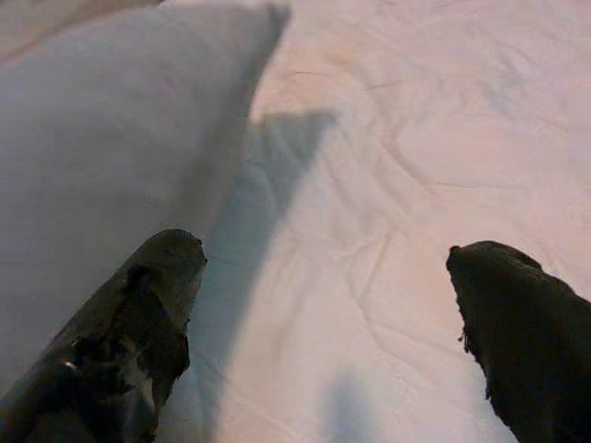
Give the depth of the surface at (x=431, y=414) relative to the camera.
The distance between the lens and the surface at (x=431, y=414) is 18.0 centimeters.
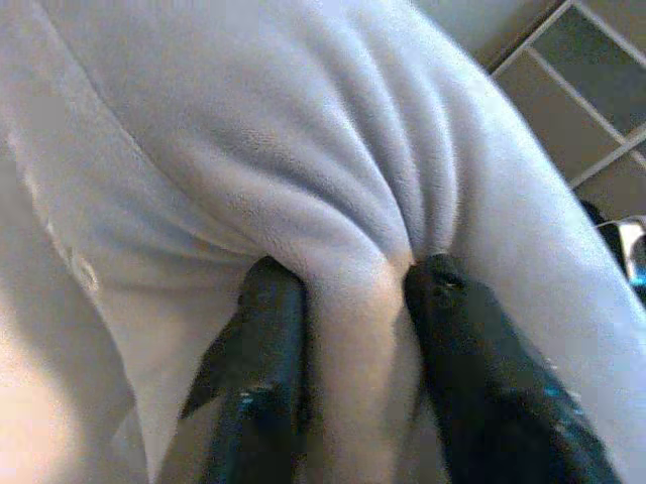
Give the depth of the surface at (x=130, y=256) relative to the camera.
The distance between the lens and the surface at (x=130, y=256) is 10.2 centimeters.
